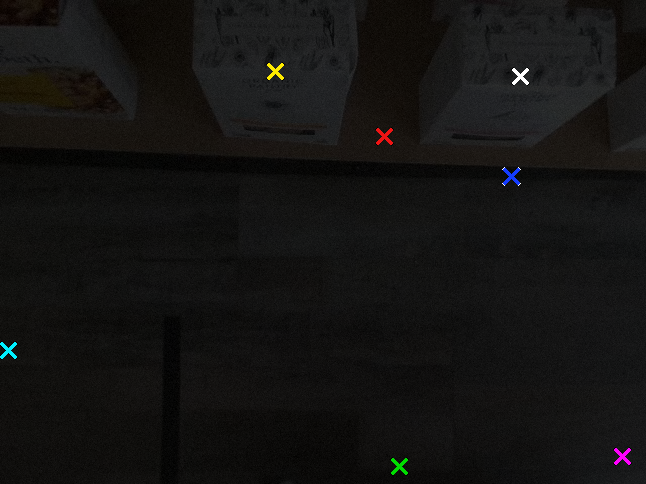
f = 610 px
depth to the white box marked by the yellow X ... 46.5 cm
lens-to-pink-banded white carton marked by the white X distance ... 47.1 cm
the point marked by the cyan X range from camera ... 67.7 cm
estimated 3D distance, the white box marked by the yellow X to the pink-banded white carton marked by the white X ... 18.9 cm
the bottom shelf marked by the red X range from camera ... 64.6 cm
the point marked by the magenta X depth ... 68.7 cm
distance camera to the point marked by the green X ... 67.6 cm
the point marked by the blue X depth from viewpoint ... 71.3 cm
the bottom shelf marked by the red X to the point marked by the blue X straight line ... 17.2 cm
